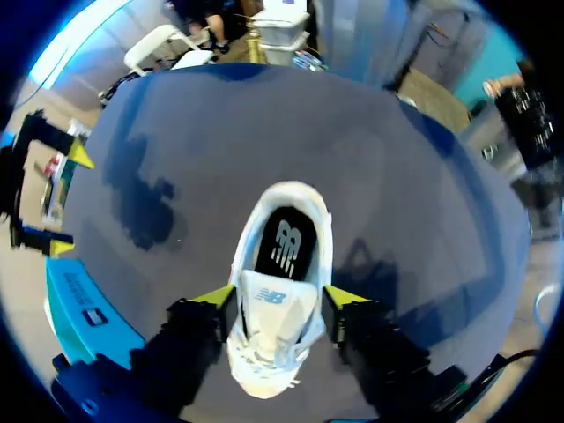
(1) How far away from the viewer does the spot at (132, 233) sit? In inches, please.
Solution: 10.9 in
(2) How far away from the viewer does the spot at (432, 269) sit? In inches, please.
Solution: 8.5 in
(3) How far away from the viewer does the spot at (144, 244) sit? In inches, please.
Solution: 10.7 in
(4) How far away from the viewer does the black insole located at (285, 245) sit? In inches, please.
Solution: 8.1 in
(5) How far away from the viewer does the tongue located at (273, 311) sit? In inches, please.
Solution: 5.7 in
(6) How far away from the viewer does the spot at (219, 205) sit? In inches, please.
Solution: 10.5 in
